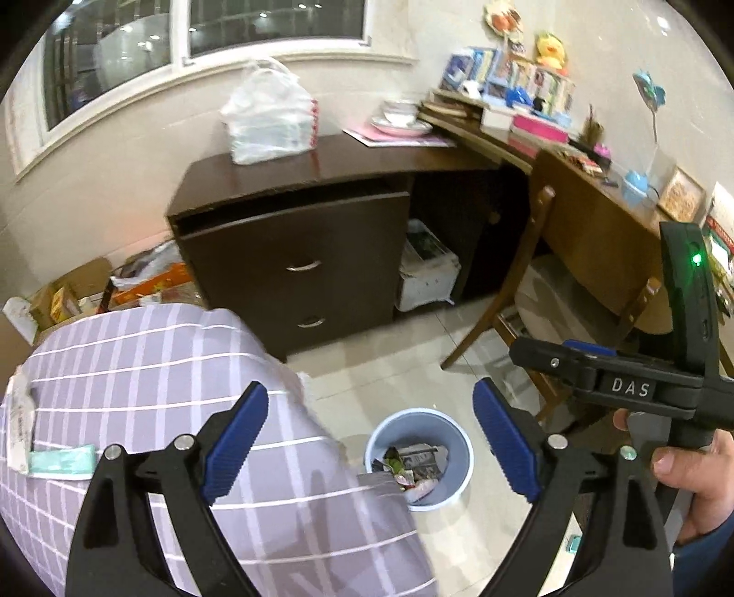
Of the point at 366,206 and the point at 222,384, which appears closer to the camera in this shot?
the point at 222,384

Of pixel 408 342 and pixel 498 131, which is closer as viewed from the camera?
pixel 498 131

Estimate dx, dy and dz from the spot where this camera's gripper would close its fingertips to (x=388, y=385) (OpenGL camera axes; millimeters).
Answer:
(66, -234, -799)

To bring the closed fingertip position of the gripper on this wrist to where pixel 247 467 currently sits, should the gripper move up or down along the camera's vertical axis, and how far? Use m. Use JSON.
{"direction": "down", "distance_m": 0.065}

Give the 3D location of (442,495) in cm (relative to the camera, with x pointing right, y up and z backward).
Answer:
(17.8, -45.8, -55.6)

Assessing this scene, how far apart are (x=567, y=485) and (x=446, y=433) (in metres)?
0.653

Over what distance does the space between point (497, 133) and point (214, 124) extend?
0.853m

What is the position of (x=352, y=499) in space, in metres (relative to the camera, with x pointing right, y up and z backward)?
(-0.010, -0.113, -0.137)

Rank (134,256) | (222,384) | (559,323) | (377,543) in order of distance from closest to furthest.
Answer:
(377,543)
(222,384)
(559,323)
(134,256)

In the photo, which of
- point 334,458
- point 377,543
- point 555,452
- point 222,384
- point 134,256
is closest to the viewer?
point 555,452

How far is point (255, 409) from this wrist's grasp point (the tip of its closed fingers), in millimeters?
56

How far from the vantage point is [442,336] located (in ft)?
3.534

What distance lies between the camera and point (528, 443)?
0.066m

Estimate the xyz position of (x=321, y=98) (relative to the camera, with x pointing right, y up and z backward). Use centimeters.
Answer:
(-15.9, 68.7, -74.0)

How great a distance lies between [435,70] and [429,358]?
1.098 m

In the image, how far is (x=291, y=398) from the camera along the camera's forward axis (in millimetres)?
185

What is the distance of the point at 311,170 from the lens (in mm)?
593

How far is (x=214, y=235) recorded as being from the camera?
1.738 ft

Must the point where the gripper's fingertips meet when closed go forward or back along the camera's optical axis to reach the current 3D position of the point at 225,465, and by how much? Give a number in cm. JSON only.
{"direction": "back", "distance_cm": 6.3}

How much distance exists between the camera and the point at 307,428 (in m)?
0.167

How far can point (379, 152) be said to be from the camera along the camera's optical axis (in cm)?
69.4

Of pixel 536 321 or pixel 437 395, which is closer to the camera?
pixel 536 321

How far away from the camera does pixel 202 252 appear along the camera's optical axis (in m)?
0.547

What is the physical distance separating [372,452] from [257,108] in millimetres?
848

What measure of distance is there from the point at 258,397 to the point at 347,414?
0.817 m

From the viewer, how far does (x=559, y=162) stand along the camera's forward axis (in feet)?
1.219

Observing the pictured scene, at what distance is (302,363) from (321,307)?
0.255 metres
